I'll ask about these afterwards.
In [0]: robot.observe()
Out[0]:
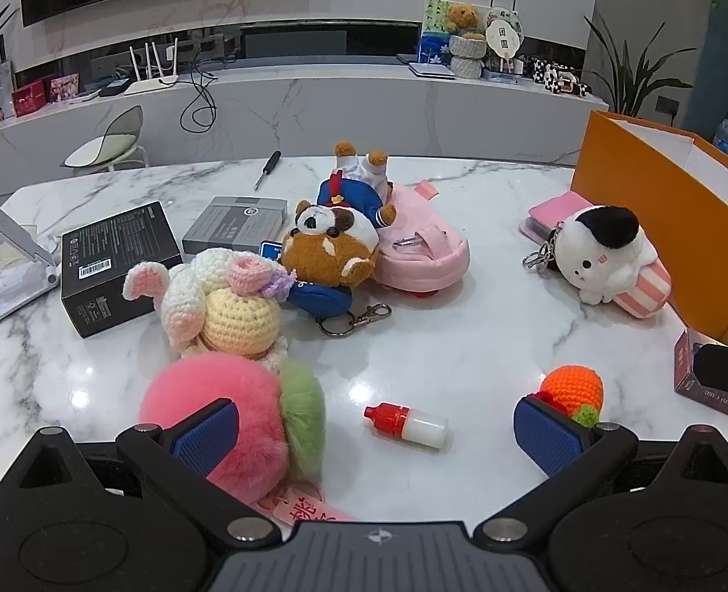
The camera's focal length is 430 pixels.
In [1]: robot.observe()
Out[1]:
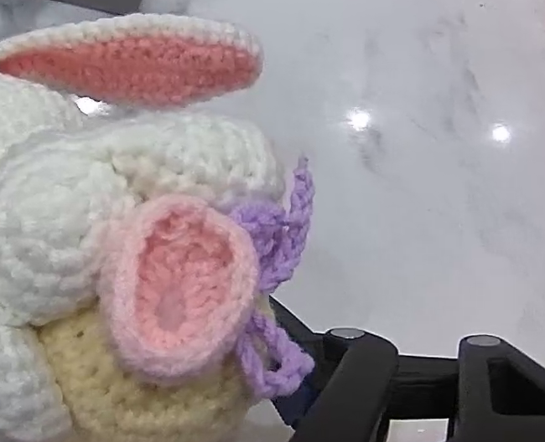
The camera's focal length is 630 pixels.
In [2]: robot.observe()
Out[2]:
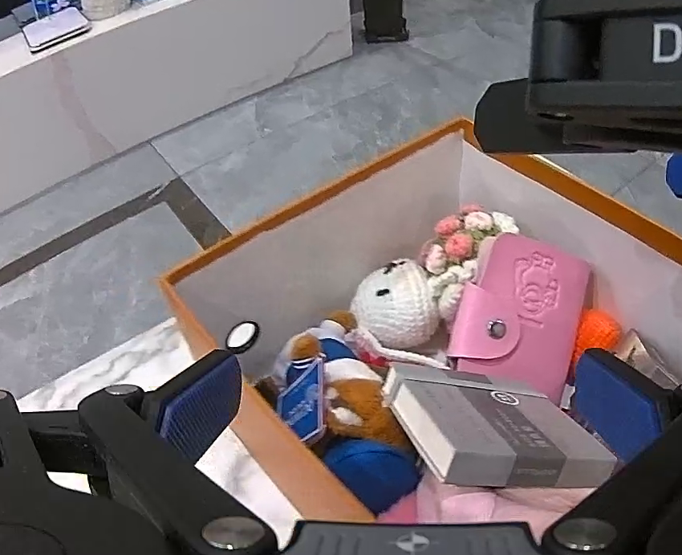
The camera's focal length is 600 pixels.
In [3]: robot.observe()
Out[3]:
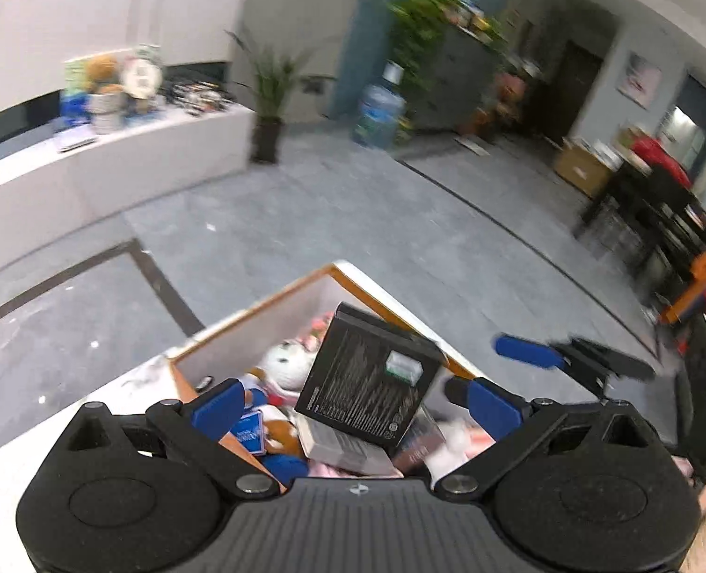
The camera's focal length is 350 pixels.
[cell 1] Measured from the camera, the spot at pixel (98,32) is 0.14 m away.
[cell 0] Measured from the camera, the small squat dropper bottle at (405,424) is 0.24 m away.
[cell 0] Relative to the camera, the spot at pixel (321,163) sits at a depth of 0.54 m.
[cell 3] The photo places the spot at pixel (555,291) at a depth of 1.54 m.
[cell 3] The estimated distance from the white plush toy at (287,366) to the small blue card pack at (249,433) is 0.10 m.
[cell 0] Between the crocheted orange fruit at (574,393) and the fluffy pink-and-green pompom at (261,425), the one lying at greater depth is the crocheted orange fruit.
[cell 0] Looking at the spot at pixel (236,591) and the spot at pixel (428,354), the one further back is the spot at pixel (428,354).
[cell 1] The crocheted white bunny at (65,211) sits 0.09 m from the camera.
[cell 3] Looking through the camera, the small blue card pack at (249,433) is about 0.26 m away.
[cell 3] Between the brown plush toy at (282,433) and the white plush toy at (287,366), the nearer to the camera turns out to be the brown plush toy.
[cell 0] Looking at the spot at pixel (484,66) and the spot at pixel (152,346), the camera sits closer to the spot at pixel (152,346).
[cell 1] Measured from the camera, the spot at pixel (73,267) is 0.09 m away.
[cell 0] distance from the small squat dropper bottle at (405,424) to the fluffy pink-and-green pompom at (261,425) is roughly 0.09 m
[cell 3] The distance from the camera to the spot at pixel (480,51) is 2.25 m.
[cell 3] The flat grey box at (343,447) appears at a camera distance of 0.26 m.
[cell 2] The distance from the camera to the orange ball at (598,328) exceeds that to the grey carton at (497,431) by 0.10 m.
